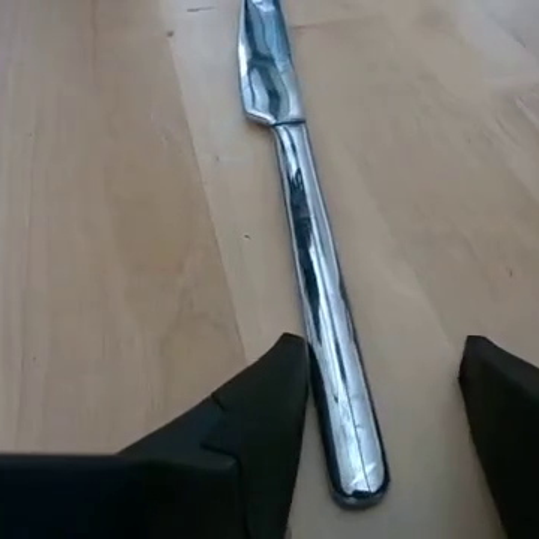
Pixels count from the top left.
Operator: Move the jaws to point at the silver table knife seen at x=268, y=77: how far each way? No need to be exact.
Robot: 1 inch to the left and 2 inches up
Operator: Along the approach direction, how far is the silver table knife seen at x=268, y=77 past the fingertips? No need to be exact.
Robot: 3 inches
